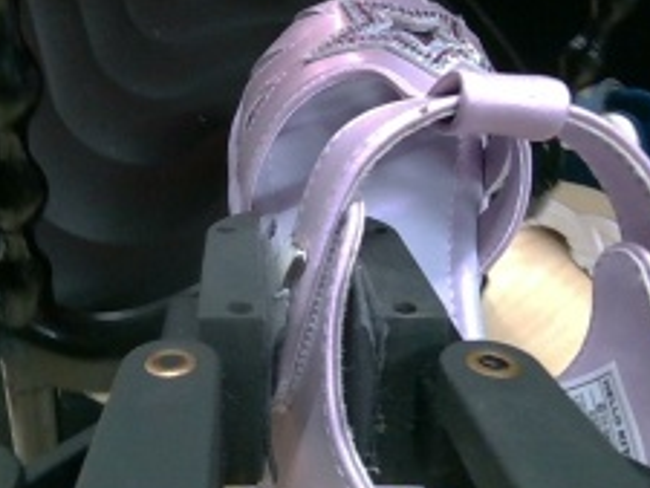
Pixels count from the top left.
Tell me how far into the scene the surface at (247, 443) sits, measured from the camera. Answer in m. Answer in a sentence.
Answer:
Measured from the camera, the surface at (247, 443) is 0.080m away.
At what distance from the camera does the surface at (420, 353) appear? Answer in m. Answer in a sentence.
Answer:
From the lens, the surface at (420, 353) is about 0.081m away.
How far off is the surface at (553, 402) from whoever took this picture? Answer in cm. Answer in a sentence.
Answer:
The camera sees the surface at (553, 402) at a depth of 6.8cm.
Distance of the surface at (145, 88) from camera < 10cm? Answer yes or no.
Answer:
no
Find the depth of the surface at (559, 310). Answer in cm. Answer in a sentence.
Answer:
The estimated depth of the surface at (559, 310) from the camera is 39.0cm.
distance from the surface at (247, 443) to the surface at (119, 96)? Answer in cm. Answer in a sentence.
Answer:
Going straight from the surface at (247, 443) to the surface at (119, 96) covers 16.5cm.
